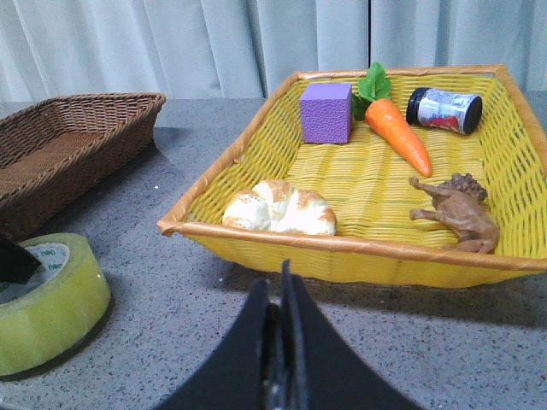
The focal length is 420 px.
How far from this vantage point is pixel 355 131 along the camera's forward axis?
0.57 metres

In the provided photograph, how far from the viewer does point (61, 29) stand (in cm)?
85.0

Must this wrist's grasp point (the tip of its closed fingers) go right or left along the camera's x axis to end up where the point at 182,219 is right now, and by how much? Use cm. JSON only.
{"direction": "left", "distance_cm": 7.5}

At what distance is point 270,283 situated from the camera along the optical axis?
0.35m

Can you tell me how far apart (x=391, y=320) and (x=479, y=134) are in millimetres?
309

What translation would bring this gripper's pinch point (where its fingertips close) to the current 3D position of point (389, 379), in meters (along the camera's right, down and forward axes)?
(0.073, 0.086, 0.154)

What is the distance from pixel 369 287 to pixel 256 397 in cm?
29.2

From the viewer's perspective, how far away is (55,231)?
1.545ft

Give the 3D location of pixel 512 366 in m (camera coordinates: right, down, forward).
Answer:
(0.153, 0.109, 0.268)

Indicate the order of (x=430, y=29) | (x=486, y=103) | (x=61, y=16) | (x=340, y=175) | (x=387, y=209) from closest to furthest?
(x=387, y=209) → (x=340, y=175) → (x=486, y=103) → (x=430, y=29) → (x=61, y=16)

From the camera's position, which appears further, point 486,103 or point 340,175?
point 486,103

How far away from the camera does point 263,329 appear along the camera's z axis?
0.282 ft

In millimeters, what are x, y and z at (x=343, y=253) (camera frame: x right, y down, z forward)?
(50, 40, 290)

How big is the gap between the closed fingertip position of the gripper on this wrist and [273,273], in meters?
0.25

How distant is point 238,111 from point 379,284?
48.2 cm

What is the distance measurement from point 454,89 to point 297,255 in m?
0.38

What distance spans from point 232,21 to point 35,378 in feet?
2.00

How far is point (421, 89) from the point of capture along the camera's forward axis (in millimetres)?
544

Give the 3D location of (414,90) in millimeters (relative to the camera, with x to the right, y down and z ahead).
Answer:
(187, -136, 548)

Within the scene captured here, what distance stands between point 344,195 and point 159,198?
221 millimetres

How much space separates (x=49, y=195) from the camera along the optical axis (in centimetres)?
46.2

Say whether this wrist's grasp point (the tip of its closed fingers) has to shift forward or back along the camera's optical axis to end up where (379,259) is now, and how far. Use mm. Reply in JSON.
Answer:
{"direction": "forward", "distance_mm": 170}

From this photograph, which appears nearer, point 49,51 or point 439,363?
point 439,363

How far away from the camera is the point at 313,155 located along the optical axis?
536 millimetres

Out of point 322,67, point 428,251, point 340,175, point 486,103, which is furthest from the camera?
point 322,67

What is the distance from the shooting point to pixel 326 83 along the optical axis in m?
0.59
